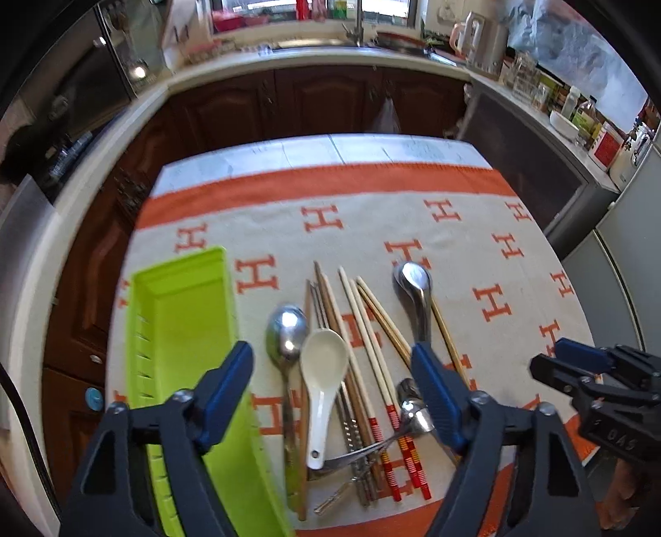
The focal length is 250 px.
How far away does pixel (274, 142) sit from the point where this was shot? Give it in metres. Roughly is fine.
Its depth is about 0.42 metres.

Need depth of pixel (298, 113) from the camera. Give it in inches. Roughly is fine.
About 29 inches.

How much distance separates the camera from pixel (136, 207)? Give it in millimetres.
Pixel (136, 207) sits about 437 millimetres away.

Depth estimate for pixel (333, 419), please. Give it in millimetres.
Pixel (333, 419) sits about 201 millimetres away.

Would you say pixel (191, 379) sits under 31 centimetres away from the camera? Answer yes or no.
Yes.

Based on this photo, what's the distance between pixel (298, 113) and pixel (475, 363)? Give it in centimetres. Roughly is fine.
Best guess: 87 centimetres.

